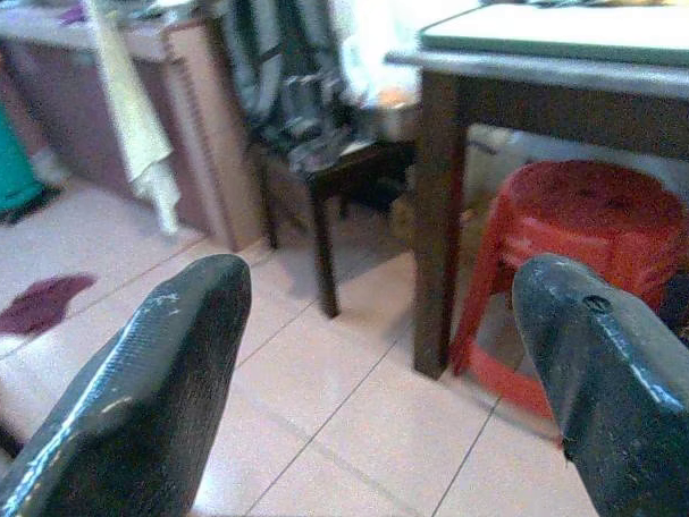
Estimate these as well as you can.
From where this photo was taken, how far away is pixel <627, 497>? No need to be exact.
Roughly 6cm from the viewpoint.
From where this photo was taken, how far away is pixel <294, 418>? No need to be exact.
Roughly 95cm from the viewpoint.
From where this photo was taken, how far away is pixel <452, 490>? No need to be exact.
Roughly 82cm from the viewpoint.
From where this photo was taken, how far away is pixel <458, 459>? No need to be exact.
Roughly 86cm from the viewpoint.
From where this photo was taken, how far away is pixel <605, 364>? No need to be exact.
Roughly 7cm from the viewpoint.
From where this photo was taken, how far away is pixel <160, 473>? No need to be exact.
Roughly 6cm from the viewpoint.
